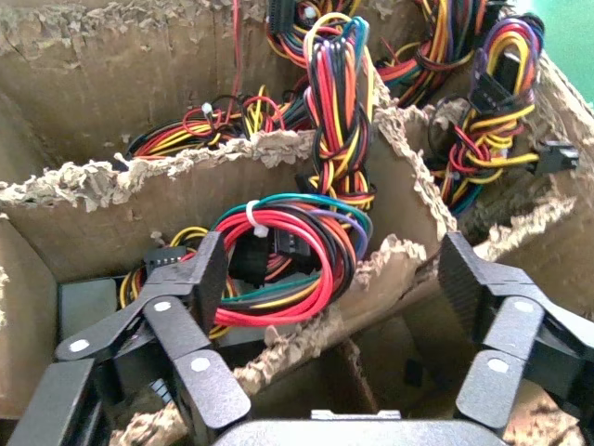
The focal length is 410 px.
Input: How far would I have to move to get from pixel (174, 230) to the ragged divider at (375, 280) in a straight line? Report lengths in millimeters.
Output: Straight-line distance, pixel (174, 230) to the ragged divider at (375, 280): 111 mm.
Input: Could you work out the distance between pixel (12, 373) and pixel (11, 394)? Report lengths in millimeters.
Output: From pixel (12, 373) to pixel (11, 394) it is 7 mm.
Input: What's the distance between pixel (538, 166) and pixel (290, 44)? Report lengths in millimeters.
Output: The 3D distance between pixel (538, 166) and pixel (290, 44) comes to 136 mm.
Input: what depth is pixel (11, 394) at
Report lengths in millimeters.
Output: The estimated depth of pixel (11, 394) from the camera is 142 mm.
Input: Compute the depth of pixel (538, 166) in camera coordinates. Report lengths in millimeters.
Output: Pixel (538, 166) lies at roughly 188 mm from the camera.
